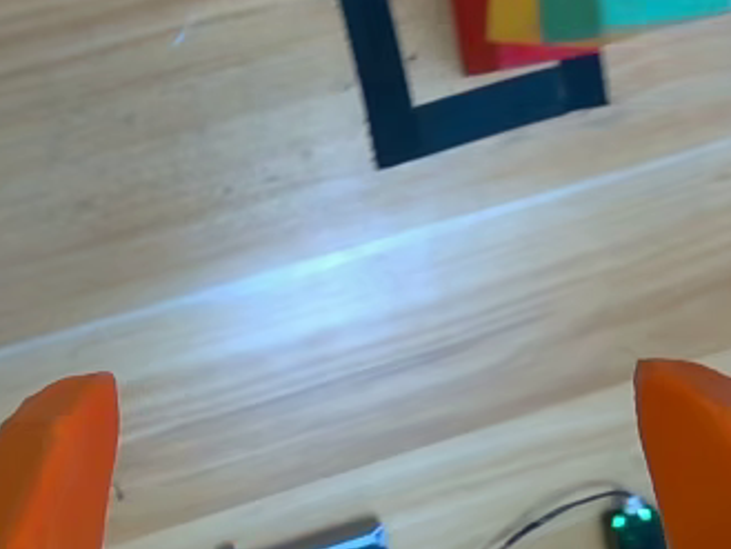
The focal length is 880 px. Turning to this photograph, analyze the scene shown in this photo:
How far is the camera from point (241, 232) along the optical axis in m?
0.343

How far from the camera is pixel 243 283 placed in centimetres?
34.6

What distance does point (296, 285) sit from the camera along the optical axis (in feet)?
1.152

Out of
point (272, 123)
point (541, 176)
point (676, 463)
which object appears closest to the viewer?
point (676, 463)

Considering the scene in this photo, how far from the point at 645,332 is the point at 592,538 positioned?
0.097m

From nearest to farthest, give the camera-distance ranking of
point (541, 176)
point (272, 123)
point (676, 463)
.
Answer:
point (676, 463), point (272, 123), point (541, 176)

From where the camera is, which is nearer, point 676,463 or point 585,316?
point 676,463

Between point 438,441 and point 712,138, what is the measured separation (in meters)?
0.173

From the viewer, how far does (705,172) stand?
38.4 centimetres

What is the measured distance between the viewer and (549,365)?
38.0 cm

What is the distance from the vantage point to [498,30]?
0.315 metres

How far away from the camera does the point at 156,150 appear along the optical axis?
0.333 metres

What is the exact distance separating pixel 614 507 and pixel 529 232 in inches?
5.28

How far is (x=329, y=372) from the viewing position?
14.12 inches

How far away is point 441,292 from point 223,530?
135 mm

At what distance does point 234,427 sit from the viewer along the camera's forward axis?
35.3 centimetres

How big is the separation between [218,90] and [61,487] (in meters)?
0.249

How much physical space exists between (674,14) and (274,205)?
0.161 meters

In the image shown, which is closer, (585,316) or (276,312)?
(276,312)

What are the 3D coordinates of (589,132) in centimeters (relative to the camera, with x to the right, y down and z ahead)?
(9.2, -5.8, 37.0)

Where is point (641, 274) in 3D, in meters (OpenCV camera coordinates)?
(0.118, 0.001, 0.384)

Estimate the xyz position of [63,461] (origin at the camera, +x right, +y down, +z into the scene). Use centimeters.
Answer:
(-3.9, 2.4, 10.9)

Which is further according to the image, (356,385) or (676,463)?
(356,385)
